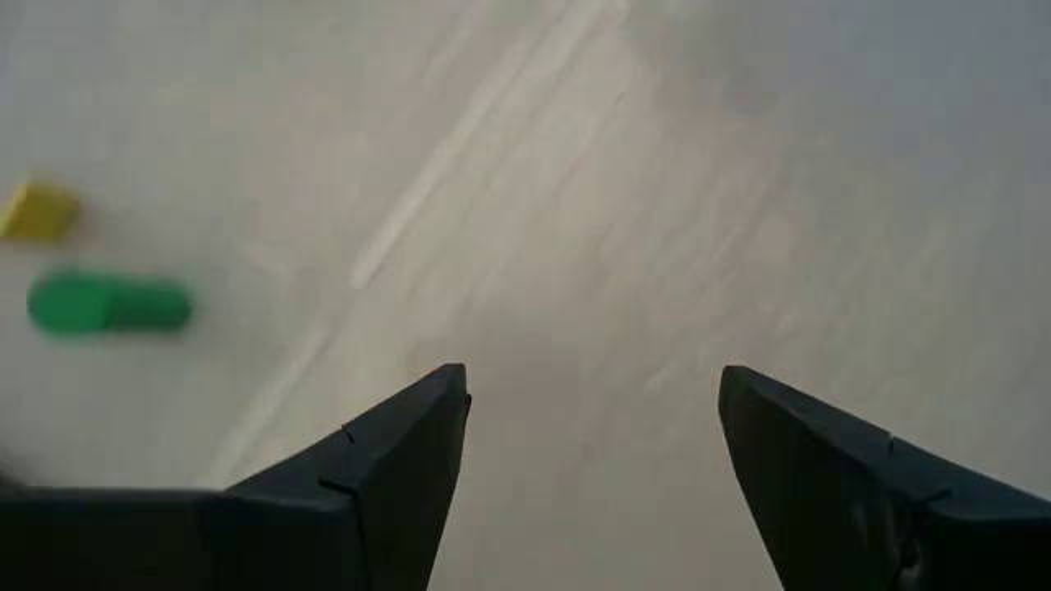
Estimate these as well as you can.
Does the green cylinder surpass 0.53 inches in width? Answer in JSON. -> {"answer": true}
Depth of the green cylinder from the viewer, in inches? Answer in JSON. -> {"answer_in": 9}
